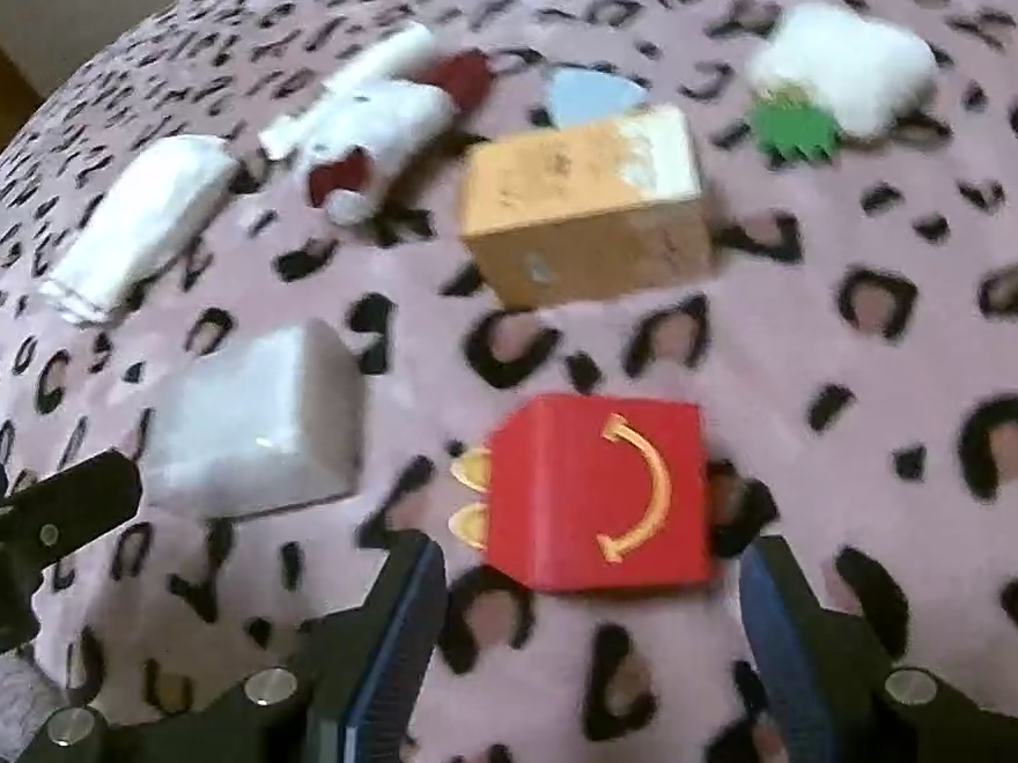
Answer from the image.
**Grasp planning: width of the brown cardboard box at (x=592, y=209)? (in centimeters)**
~7.9 centimeters

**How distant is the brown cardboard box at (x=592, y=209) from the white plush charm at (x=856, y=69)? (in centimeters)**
~12.6 centimeters

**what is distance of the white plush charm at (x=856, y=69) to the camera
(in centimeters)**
~24.9 centimeters

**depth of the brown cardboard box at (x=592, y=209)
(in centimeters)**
~22.2 centimeters

